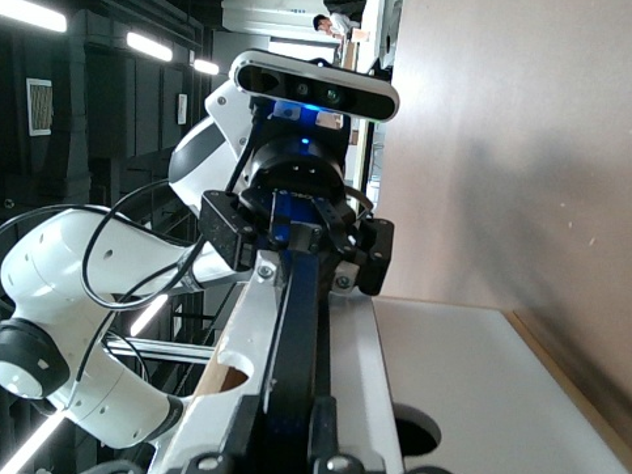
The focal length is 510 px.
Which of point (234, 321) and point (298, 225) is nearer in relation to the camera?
point (234, 321)

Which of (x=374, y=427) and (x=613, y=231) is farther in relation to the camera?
(x=613, y=231)

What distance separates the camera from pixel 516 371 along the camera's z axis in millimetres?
290

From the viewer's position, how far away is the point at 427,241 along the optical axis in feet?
2.396

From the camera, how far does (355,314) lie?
28.3 cm

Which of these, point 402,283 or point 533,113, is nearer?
point 533,113

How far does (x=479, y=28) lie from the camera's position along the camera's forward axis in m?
0.562

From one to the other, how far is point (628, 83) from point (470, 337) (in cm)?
17.5

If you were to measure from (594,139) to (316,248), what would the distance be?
176 millimetres

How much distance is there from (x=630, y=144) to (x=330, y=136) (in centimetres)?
17.1

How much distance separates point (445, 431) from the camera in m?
0.226

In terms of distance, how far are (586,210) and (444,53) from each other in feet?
1.646

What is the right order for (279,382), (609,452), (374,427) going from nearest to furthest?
(279,382) → (374,427) → (609,452)

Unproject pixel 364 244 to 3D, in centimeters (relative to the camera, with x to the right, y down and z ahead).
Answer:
(3.1, 0.5, 32.7)

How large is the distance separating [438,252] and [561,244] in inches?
13.01

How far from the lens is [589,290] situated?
0.936 ft

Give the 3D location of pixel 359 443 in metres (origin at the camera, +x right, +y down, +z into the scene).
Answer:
(0.015, 0.074, 0.180)

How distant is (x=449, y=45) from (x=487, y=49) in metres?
0.194

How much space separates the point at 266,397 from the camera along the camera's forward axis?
15.2 cm

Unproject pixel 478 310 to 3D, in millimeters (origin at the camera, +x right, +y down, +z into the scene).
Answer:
(123, 56, 381)

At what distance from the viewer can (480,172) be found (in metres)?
0.507

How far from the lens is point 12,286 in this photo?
582 millimetres

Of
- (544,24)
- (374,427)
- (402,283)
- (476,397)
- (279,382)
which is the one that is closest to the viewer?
(279,382)
